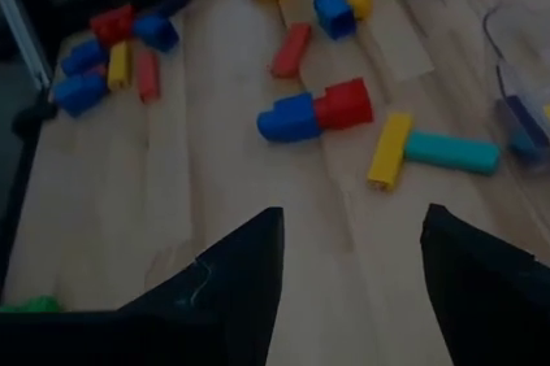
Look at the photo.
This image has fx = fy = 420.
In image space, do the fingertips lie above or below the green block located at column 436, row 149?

below

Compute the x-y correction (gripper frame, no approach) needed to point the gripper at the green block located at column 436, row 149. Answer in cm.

9.3 cm to the right; 7.0 cm down

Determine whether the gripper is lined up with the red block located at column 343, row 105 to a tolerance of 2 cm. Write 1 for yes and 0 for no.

0

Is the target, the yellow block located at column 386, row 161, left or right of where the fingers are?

right

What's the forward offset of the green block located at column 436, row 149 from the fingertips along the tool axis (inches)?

9.6 in

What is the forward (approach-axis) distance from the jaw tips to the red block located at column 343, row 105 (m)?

0.287 m

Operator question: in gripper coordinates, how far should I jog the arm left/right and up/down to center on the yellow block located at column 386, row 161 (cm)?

5.1 cm to the right; 8.0 cm down

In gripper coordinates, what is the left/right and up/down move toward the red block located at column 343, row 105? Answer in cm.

1.5 cm to the right; 4.2 cm down

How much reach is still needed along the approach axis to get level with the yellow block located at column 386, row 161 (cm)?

24.4 cm

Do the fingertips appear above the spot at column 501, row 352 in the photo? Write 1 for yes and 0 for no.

1

